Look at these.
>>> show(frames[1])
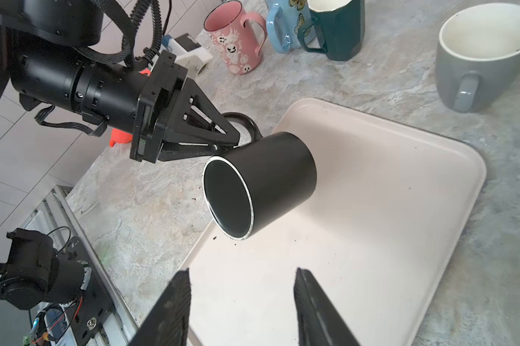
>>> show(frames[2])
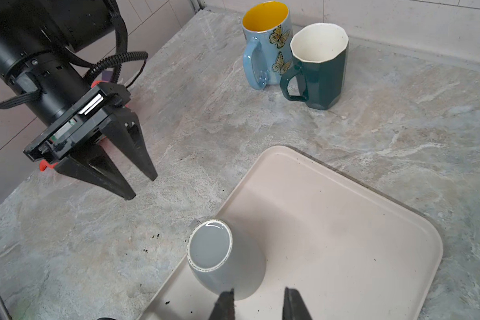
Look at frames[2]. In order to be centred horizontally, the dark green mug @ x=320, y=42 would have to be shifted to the left.
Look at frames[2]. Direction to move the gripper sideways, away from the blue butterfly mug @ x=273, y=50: left.
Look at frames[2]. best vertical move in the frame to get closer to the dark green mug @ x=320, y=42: up
